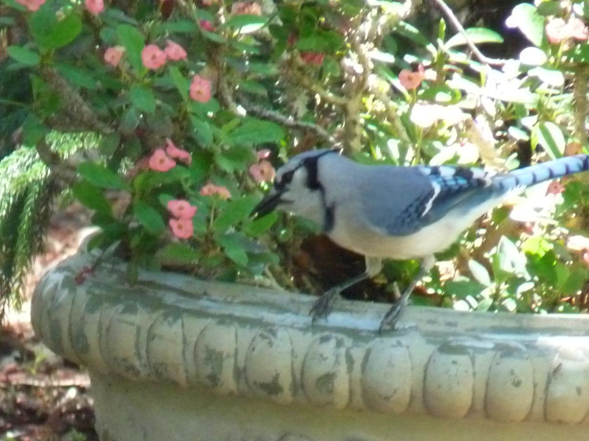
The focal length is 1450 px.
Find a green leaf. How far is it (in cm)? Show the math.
Pixel: (474, 37)
Endpoints: (445, 43), (500, 34)
Size in the image = sqrt((500 - 445)^2 + (43 - 34)^2) = 56 px
Actual size: about 4.4 cm
Depth = focal length * actual size / size in the image = 1450 * 4.4 / 56 = 113.9 cm
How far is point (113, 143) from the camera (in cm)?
97.1
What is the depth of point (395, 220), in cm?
105.0
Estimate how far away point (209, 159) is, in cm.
97.9
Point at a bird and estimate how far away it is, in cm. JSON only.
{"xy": [396, 207], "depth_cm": 105.0}
